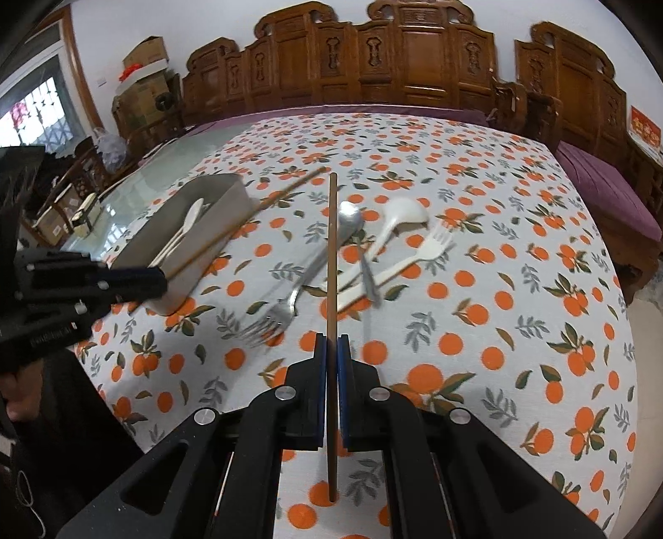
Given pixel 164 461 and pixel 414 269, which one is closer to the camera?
pixel 164 461

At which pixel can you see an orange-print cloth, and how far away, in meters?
[501,290], 0.209 meters

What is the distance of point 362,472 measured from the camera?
133 millimetres

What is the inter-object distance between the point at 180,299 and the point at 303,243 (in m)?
0.154

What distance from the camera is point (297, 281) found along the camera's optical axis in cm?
25.3

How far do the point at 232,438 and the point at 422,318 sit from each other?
179mm

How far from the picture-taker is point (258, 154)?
1.642 feet

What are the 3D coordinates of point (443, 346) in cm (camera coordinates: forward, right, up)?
(18.6, 9.0, -6.1)

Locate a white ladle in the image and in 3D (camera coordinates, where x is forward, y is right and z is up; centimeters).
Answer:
[402, 214], at (26.9, 7.7, 5.9)

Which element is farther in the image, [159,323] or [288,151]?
[288,151]

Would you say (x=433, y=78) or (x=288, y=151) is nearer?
(x=288, y=151)

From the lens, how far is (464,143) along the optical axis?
1.407 feet

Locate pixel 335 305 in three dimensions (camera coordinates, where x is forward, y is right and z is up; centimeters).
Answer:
(13.5, 0.2, -1.9)

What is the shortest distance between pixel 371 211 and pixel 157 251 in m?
0.310

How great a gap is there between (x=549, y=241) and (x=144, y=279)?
40.9 centimetres

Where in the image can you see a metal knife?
[369,277]

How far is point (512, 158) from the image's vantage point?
38.2cm

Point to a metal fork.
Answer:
[270, 319]

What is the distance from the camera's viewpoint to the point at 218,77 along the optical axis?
130.2 cm

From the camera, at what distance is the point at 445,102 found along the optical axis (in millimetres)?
940

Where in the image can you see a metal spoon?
[349, 219]

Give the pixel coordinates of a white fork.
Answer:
(434, 244)

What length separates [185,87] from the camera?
1.428 metres
